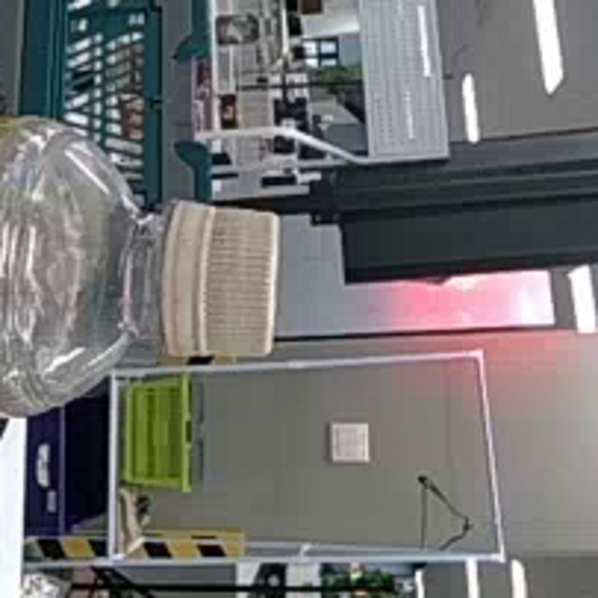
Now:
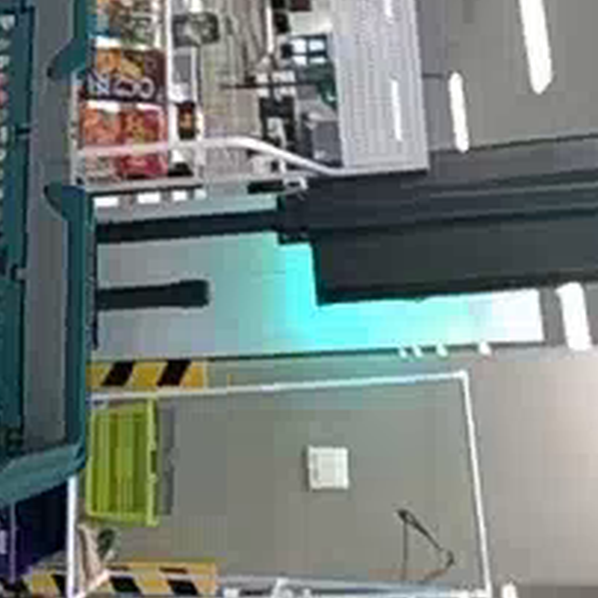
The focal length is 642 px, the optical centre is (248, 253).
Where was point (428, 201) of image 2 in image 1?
[451, 186]
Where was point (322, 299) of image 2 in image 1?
[349, 278]
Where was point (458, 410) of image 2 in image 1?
[473, 388]
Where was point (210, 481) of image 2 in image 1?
[238, 455]
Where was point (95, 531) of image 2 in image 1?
[134, 497]
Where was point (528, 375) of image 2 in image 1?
[539, 356]
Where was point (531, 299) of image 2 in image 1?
[543, 283]
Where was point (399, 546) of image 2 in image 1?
[417, 513]
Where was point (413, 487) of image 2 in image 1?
[431, 459]
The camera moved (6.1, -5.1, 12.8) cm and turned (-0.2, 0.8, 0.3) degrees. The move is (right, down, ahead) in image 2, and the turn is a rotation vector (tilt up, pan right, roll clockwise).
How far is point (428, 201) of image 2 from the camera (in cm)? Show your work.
Match in image 1: (451, 186)
Lens distortion: small
Corrected for the turn = (451, 186) rotated by (0.2, -0.8, -0.3) degrees = (441, 183)
Shift in y = 183 - 201 = -18 px
Pixels from centre = 183 - 253 = -70 px
Depth = (focal length * move down - pixels from centre * move ahead) / shift = (642 * (-5.1) - (-70) * 12.8) / (-18) = (-3274.2 - (-896)) / (-18) = -2378.2 / (-18) = 132.1 cm
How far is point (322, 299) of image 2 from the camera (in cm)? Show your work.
Match in image 1: (349, 278)
Lens distortion: small
Corrected for the turn = (349, 278) rotated by (0.2, -0.8, -0.3) degrees = (340, 275)
Shift in y = 275 - 299 = -24 px
Pixels from centre = 275 - 253 = 22 px
Depth = (focal length * move down - pixels from centre * move ahead) / shift = (642 * (-5.1) - 22 * 12.8) / (-24) = (-3274.2 - 281.6) / (-24) = -3555.8 / (-24) = 148.2 cm
